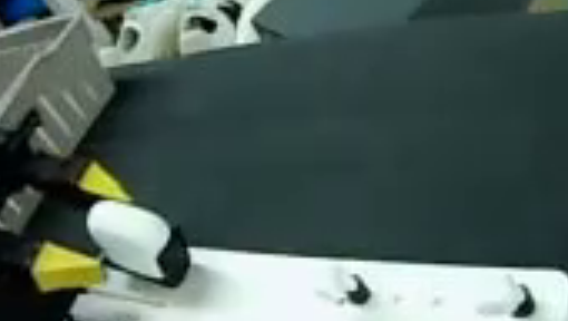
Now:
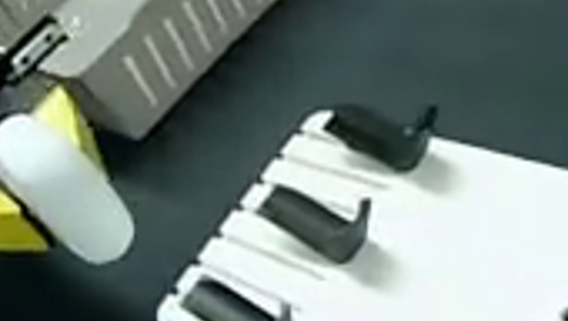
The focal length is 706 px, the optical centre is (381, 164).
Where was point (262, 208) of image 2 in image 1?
out of view
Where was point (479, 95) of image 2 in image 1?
[244, 194]
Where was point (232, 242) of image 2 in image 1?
out of view
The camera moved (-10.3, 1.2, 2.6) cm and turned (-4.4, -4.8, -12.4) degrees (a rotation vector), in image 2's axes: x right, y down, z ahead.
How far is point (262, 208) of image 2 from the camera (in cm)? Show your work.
Match in image 1: out of view, so can't triangulate
Depth ≈ 34.8 cm
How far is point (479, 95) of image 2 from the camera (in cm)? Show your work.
Match in image 1: (244, 194)
Lens distortion: small
Corrected for the turn = (244, 194) rotated by (4.4, 4.8, 12.4) degrees = (307, 117)
Disparity in x = 307 - 479 = -172 px
Pixels from centre = 307 - 381 = -74 px
Depth = (focal length * move right - pixels from centre * move ahead) / disparity = (706 * (-10.3) - (-74) * 2.6) / (-172) = (-7271.8 - (-192.4)) / (-172) = -7079.4 / (-172) = 41.2 cm
